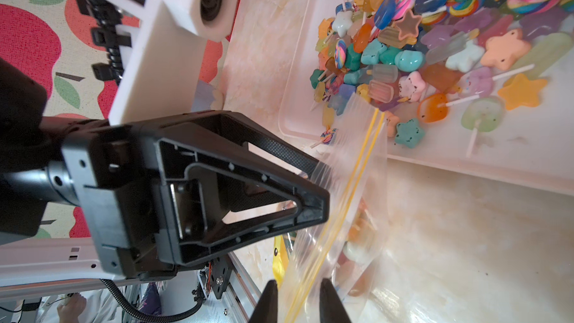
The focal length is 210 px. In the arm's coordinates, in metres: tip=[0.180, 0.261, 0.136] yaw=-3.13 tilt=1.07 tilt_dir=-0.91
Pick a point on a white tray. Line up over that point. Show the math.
White tray: at (542, 150)
Spot straight below the gripper: (410, 271)
Gap right in the picture ~ 0.089 m
Gap up in the picture ~ 0.070 m
Picture right, in the arm's axes = (cos(yaw), sin(yaw)) = (cos(-3.13), sin(-3.13)) = (-1.000, -0.012)
Picture up, in the arm's axes = (-sin(yaw), cos(yaw)) = (0.012, -1.000)
Move = gap right * picture right + gap up * picture up = 0.089 * (-1.000, -0.012) + 0.070 * (0.012, -1.000) = (-0.088, -0.071) m
New position = tip + move = (0.180, 0.261) + (-0.088, -0.071) = (0.092, 0.190) m
Distance to move = sqrt((-0.088)**2 + (-0.071)**2) = 0.113 m
Lined up to begin with (within 0.02 m)? 0.113 >= 0.02, so no
